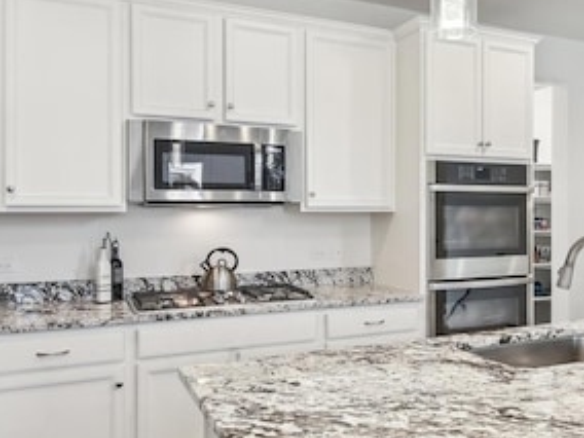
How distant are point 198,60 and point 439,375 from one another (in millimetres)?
2098

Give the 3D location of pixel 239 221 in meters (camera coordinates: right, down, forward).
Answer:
(-0.28, 0.01, 3.50)

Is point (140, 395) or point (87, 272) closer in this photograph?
point (140, 395)

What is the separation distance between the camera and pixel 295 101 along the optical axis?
326 centimetres

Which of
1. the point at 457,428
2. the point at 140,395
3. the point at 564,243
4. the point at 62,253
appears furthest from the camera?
the point at 564,243

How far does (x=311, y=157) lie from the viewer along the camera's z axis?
330 centimetres

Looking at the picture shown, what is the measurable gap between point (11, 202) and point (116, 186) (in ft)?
1.45

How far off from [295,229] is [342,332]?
2.66 ft

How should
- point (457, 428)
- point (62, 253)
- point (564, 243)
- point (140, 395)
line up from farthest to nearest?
point (564, 243) > point (62, 253) > point (140, 395) > point (457, 428)

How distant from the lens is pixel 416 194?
3.28 metres

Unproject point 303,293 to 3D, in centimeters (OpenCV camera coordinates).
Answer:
(8, 40, 326)

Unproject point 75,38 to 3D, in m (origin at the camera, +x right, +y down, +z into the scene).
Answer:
(-0.98, -0.83, 2.90)

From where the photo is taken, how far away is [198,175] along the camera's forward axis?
3.07 m

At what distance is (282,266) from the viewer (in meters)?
3.59

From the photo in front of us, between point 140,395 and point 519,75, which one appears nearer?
point 140,395

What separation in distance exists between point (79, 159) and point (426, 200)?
1.76 meters

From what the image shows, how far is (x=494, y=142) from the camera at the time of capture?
342cm

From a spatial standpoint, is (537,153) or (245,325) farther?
(537,153)

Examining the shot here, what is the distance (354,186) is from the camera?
11.2 ft

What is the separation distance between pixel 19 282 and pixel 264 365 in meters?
1.83

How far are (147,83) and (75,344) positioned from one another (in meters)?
1.26

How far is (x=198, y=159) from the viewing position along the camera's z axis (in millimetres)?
3074

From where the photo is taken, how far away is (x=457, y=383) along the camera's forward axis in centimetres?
153
